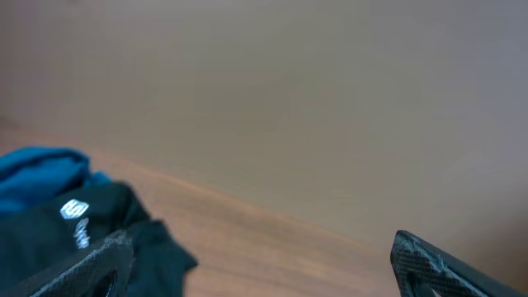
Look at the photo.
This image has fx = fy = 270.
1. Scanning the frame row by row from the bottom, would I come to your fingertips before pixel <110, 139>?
yes
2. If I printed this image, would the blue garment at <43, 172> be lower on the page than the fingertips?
no
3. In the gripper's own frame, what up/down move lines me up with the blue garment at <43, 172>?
down: 9.3 cm
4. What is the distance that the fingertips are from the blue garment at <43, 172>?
34.7 cm
